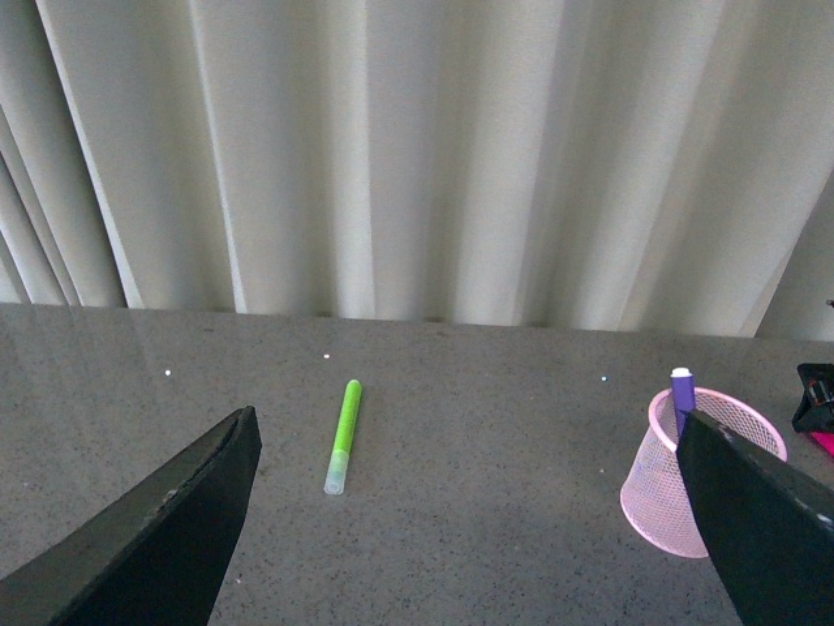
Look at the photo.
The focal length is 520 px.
What's the left-right separation from the fingertips to the purple pen?
Answer: 18.8 cm right
What's the along-axis gap between the gripper tips and the purple pen?
Answer: 23.2 cm
